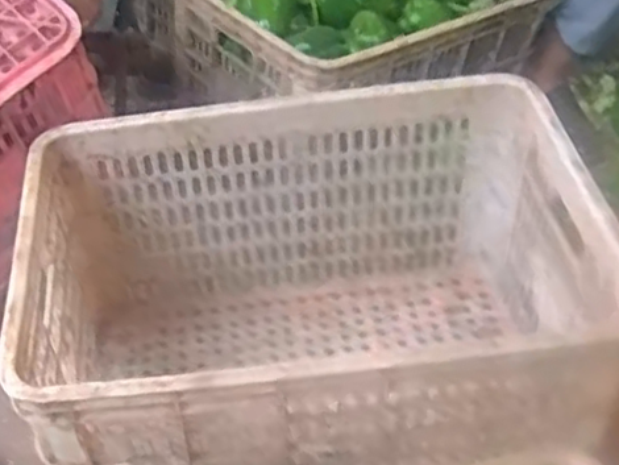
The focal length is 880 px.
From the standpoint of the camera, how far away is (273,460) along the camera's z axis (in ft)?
2.602

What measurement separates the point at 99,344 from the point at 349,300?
0.338 m

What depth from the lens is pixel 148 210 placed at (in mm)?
1054

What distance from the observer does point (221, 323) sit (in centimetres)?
116.0

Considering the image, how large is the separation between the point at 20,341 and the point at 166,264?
0.420 metres

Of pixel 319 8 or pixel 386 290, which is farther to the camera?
pixel 319 8

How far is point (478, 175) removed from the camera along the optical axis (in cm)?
109.8

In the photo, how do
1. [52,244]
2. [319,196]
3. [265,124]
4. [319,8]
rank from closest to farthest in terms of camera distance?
[52,244], [265,124], [319,196], [319,8]

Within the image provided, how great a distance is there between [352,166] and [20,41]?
409 millimetres

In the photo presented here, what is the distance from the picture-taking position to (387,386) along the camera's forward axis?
728mm

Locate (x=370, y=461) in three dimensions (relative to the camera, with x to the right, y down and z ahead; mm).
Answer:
(56, 214, 826)

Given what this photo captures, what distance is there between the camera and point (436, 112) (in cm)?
101.5

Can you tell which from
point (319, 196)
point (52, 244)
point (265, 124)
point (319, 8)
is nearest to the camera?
point (52, 244)

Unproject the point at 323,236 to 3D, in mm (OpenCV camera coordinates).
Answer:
(16, 6, 1144)

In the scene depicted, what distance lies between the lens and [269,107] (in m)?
0.967

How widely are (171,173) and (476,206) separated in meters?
0.407

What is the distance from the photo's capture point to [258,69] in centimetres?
137.2

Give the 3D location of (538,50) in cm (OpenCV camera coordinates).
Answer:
(44.5, -35.8, 179.0)

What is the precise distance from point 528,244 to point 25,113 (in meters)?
0.595

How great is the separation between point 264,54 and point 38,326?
694mm

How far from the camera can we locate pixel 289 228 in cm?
112.6

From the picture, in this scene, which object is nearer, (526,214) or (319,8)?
(526,214)
